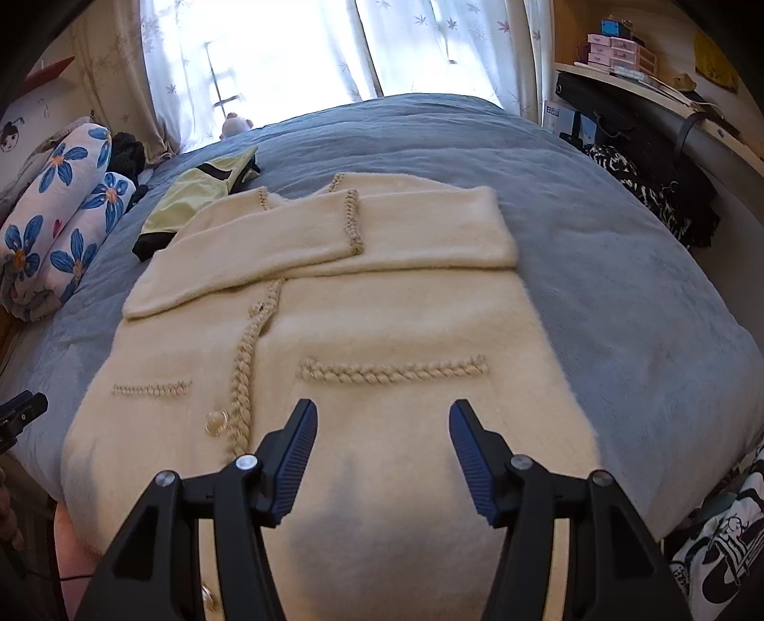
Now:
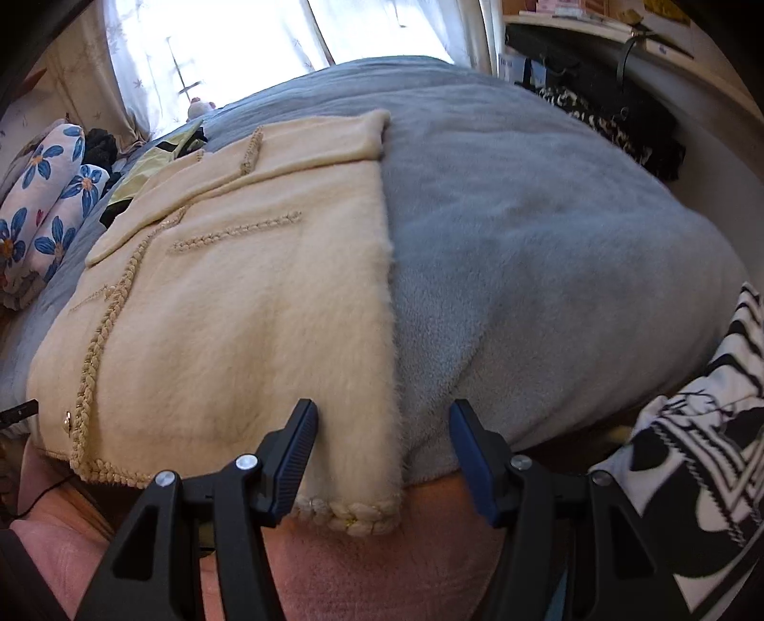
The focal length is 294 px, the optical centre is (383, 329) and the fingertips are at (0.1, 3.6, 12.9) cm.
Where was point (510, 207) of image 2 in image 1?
[648, 364]
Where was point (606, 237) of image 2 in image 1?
[705, 402]
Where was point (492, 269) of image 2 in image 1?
[660, 456]
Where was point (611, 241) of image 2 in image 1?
[707, 405]
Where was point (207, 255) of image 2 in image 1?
[381, 403]
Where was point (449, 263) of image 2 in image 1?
[634, 448]
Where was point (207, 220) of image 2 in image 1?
[345, 334]
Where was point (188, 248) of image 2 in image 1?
[339, 380]
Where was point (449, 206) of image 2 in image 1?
[607, 363]
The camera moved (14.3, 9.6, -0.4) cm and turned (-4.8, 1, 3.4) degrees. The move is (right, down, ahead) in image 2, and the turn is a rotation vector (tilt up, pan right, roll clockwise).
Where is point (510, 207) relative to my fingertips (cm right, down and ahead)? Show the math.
Match in image 1: (648, 364)
Lens distortion: too large to triangulate
Depth ≈ 19.8 cm
Right of the camera ≈ 9.8 cm
Down from the camera ≈ -9.5 cm
From the fingertips = (right, down, depth) - fingertips = (9.8, -9.5, 19.8) - (0.1, 3.6, 12.9) = (9.7, -13.1, 6.9) cm
Between the fingers? no
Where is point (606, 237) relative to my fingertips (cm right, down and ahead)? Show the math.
Match in image 1: (705, 402)
Lens distortion: too large to triangulate
Depth ≈ 14.0 cm
Right of the camera ≈ 14.2 cm
Down from the camera ≈ -5.8 cm
From the fingertips = (right, down, depth) - fingertips = (14.2, -5.8, 14.0) - (0.1, 3.6, 12.9) = (14.1, -9.4, 1.1) cm
Between the fingers? no
